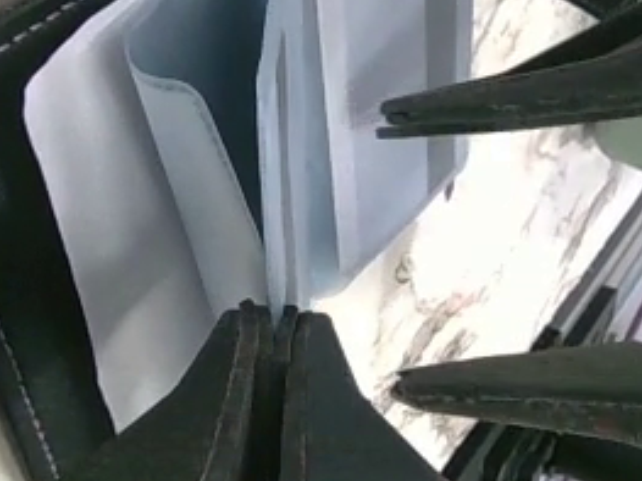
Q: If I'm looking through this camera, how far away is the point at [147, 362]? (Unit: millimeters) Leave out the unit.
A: 175
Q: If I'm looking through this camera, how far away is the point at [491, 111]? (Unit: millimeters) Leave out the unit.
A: 171
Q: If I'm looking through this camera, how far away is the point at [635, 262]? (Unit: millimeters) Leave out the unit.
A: 666
